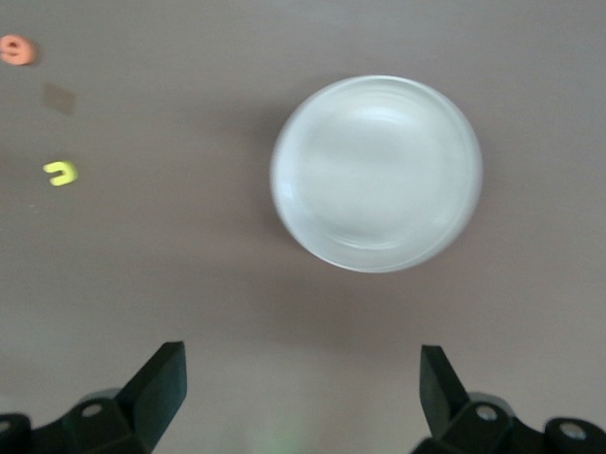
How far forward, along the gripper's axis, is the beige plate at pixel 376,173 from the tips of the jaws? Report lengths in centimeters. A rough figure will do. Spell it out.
twenty-five centimetres
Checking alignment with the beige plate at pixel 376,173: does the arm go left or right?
right
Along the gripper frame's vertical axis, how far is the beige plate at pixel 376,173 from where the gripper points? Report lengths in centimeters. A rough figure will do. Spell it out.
up by seven centimetres
